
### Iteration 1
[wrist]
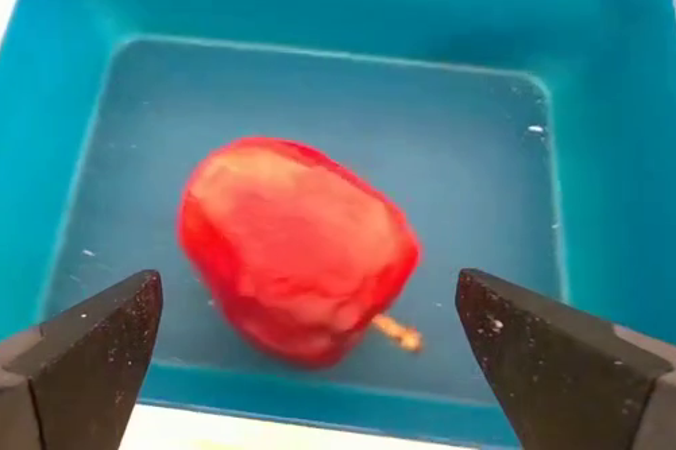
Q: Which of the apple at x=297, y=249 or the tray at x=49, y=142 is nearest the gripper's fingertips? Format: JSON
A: {"answer": "apple"}

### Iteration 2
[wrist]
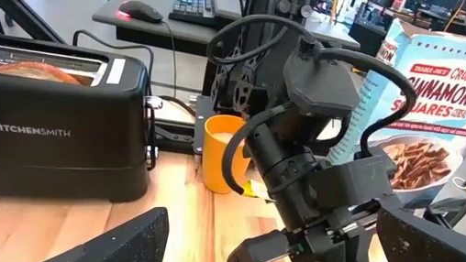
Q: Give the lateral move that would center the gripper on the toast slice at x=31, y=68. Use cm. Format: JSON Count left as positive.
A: {"left_cm": 24.0}

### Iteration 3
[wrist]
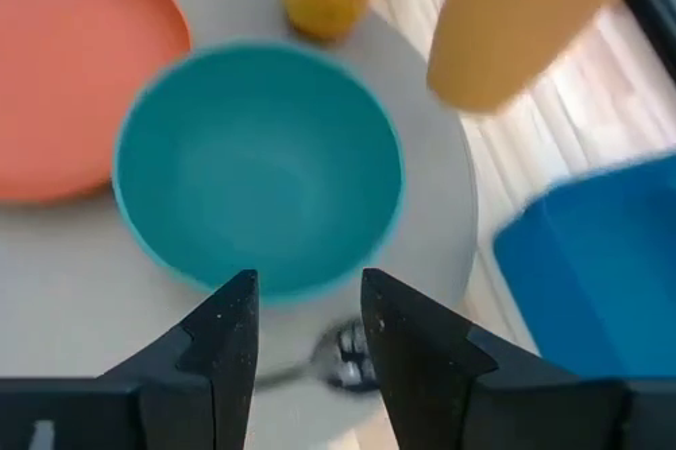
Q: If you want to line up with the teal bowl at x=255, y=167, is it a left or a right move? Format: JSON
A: {"answer": "left"}
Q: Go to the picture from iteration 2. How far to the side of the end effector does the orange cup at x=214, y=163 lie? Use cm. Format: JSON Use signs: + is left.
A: {"left_cm": 6.2}
